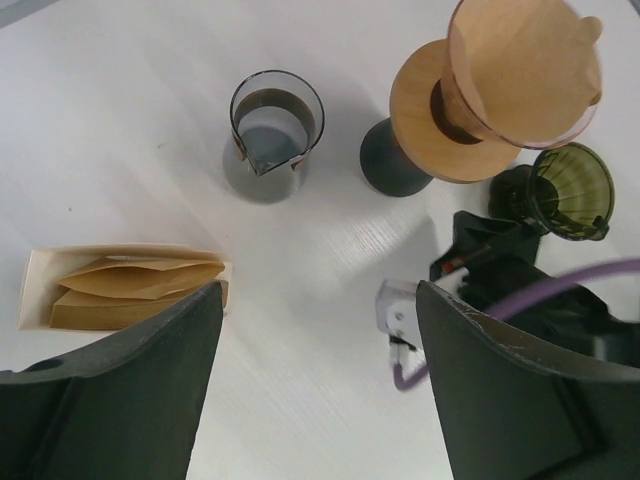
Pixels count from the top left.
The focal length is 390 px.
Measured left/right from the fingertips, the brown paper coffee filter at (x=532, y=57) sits 15 cm right.
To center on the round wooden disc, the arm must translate right.
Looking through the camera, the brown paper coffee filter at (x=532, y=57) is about 28 cm away.
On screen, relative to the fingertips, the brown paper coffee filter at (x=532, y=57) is higher.
